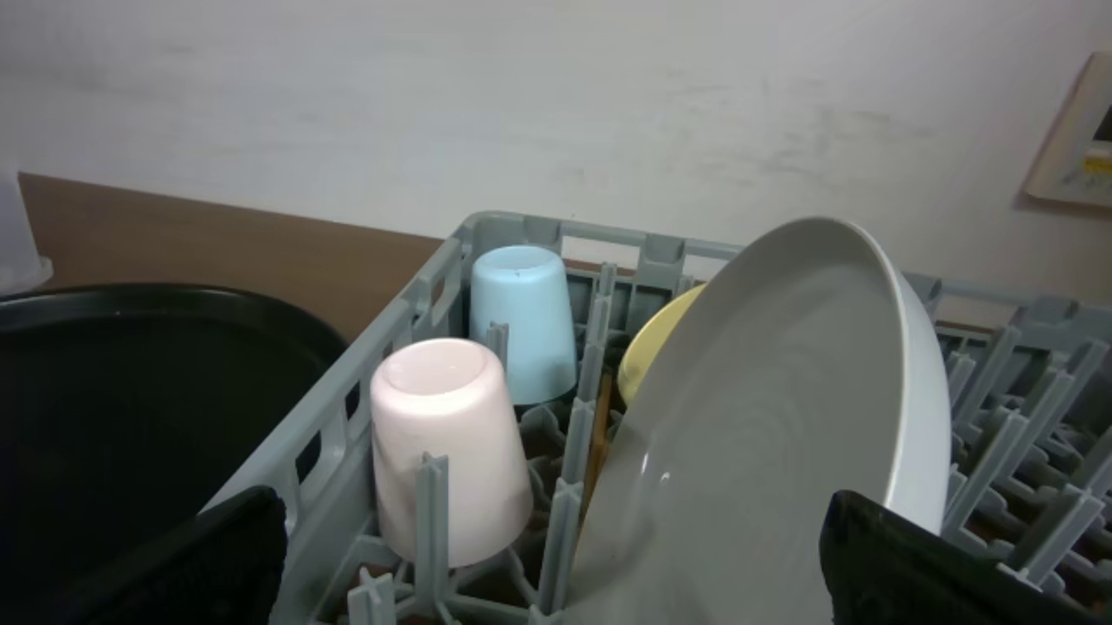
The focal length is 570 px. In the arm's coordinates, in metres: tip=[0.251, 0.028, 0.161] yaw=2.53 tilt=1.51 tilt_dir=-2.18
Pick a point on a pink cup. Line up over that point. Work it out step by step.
Pink cup: at (442, 408)
Going straight down, the gripper lands: below the image
Offset right in the image: about -0.039 m
Offset up in the image: about 0.114 m
Image right, in the arm's axes = (cos(yaw), sin(yaw)) = (cos(2.53), sin(2.53)) = (-0.819, 0.574)
Image up, in the arm's axes = (-sin(yaw), cos(yaw)) = (-0.574, -0.819)
Move = offset right * image right + offset up * image up = -0.039 * (-0.819, 0.574) + 0.114 * (-0.574, -0.819) = (-0.033, -0.116) m
New position = tip + move = (0.251, 0.028) + (-0.033, -0.116) = (0.218, -0.088) m
Length of the move = sqrt((-0.033)^2 + (-0.116)^2) = 0.121 m
Lined up to begin with (within 0.02 m)? 0.121 >= 0.02, so no
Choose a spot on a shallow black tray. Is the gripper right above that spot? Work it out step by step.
Shallow black tray: at (157, 372)
Going straight down, the gripper lands: below the image
Offset right in the image: about -0.260 m
Offset up in the image: about 0.250 m
Image right, in the arm's axes = (cos(yaw), sin(yaw)) = (cos(2.53), sin(2.53)) = (-0.819, 0.574)
Image up, in the arm's axes = (-sin(yaw), cos(yaw)) = (-0.574, -0.819)
Move = offset right * image right + offset up * image up = -0.260 * (-0.819, 0.574) + 0.250 * (-0.574, -0.819) = (0.069, -0.354) m
New position = tip + move = (0.251, 0.028) + (0.069, -0.354) = (0.320, -0.326) m
Length of the move = sqrt(0.069^2 + (-0.354)^2) = 0.361 m
Lined up (within 0.02 m)? 0.361 >= 0.02, so no
